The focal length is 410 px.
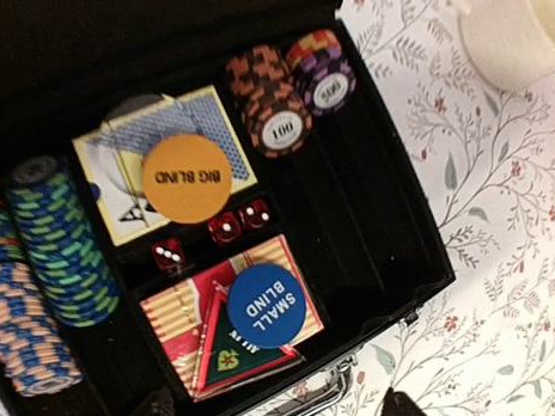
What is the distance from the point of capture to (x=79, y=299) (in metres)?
0.192

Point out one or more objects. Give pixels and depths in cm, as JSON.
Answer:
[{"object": "blue SMALL BLIND button", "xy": [266, 307], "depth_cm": 22.0}, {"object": "cream mug", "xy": [514, 26], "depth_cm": 28.0}, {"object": "orange BIG BLIND button", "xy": [185, 178], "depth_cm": 21.3}, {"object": "triangle token", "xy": [233, 355], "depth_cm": 22.0}]

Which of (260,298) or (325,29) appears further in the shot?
(325,29)

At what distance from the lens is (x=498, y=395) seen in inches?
12.43

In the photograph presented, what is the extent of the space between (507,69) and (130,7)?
1.028ft

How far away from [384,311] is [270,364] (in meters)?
0.082

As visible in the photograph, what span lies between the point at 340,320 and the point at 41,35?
0.785 ft

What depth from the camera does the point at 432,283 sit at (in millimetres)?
260

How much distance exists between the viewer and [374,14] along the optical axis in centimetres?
31.1

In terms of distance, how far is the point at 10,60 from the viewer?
0.547 feet

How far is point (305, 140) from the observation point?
0.260 meters

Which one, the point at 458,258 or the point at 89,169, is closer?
the point at 89,169

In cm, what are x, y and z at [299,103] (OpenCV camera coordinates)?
(1.3, -6.3, 23.9)

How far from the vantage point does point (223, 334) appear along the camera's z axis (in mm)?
219

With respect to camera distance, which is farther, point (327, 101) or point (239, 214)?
point (327, 101)

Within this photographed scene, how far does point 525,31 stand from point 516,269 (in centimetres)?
21.3

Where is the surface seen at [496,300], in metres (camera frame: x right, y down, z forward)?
(0.196, 0.083, 0.322)

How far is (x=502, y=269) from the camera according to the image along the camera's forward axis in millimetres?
327
